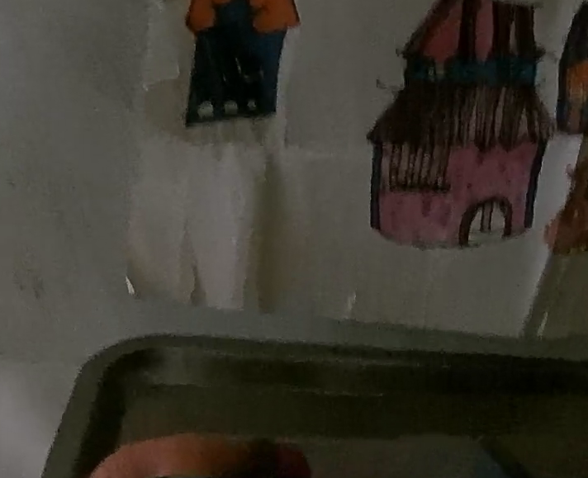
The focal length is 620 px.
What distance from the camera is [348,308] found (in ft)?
0.901

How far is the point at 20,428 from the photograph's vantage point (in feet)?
0.790

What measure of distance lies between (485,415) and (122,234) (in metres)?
0.191

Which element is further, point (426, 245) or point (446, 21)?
point (426, 245)

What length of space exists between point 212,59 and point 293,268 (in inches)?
3.74

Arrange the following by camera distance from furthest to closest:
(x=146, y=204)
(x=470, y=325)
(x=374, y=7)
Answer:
(x=470, y=325) → (x=146, y=204) → (x=374, y=7)

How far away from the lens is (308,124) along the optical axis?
25.5cm

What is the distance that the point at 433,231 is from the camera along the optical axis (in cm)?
27.0

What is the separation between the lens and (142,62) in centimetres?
24.4

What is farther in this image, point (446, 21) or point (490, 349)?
point (490, 349)

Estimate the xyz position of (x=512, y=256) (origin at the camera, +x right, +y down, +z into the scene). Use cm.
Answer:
(10.0, 0.7, 27.3)

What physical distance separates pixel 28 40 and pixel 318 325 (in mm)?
185

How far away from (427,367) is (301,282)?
7.7 cm

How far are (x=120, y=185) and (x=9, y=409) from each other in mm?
111

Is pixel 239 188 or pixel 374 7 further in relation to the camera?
pixel 239 188

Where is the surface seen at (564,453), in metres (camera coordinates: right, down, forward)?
(0.127, 0.101, 0.262)

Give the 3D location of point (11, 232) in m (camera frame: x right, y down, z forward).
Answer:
(-0.132, -0.006, 0.268)

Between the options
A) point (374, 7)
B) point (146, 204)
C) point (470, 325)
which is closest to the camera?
point (374, 7)

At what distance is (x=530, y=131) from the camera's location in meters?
0.255

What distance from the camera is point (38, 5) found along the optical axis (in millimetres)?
231

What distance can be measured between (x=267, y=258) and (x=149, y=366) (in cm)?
7.6

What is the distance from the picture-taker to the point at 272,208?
0.859 ft

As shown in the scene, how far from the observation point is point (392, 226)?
10.56 inches
